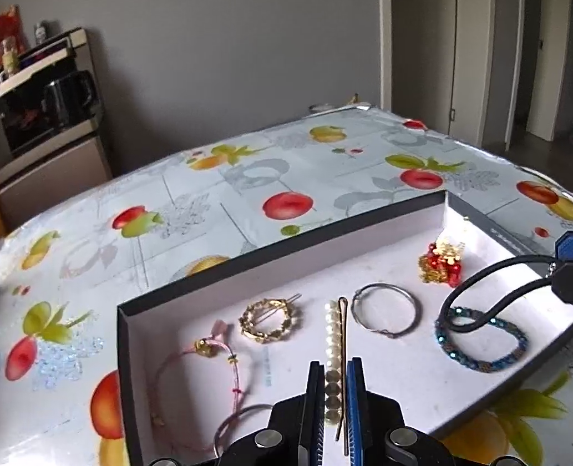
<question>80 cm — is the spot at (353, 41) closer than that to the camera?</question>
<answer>nope</answer>
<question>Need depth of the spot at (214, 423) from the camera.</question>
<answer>Roughly 18.0 cm.</answer>
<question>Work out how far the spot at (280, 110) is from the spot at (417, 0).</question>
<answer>Close to 124.1 cm.</answer>
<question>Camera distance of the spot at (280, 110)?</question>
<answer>Estimated at 146.3 cm.</answer>
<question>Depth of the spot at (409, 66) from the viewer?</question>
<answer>I'd estimate 189.4 cm.</answer>
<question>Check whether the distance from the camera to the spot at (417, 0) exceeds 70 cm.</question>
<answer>yep</answer>
